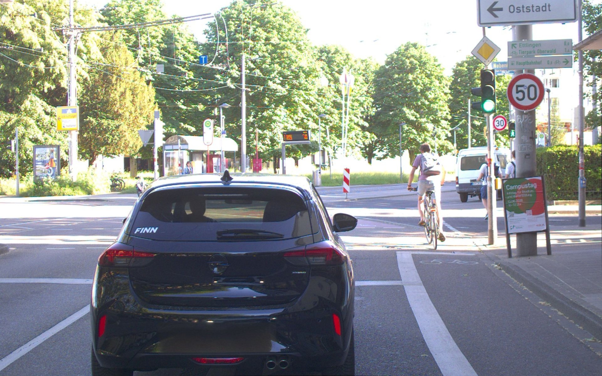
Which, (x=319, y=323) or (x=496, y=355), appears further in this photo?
(x=496, y=355)

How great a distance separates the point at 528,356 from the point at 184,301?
3.40 metres

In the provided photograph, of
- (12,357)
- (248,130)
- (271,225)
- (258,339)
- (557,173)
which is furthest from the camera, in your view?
(248,130)

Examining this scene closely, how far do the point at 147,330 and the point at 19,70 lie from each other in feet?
179

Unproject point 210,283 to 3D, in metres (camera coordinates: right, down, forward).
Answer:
(-0.53, 0.59, 6.44)

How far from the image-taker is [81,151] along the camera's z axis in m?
55.2

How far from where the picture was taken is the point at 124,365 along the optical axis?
643cm

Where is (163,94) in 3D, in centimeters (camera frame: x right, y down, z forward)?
(-806, -534, 6412)

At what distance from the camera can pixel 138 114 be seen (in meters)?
62.5

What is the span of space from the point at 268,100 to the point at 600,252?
195 ft

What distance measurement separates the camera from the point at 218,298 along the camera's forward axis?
6.40 meters

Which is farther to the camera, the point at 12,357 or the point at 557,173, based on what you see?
the point at 557,173

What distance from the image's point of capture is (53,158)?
55.6m

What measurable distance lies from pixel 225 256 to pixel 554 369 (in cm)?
300

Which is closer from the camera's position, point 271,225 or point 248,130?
point 271,225

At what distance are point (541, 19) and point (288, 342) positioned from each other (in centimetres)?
1141

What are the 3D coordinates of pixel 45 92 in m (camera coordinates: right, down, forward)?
(-14.09, -5.07, 59.82)

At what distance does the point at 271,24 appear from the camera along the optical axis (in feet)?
243

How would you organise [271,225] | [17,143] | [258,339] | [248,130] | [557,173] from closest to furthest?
[258,339] < [271,225] < [557,173] < [17,143] < [248,130]

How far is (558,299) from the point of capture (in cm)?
1159

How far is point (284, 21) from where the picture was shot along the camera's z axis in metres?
74.3

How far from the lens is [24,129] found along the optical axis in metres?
58.4

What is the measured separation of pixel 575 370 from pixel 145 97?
5619 cm
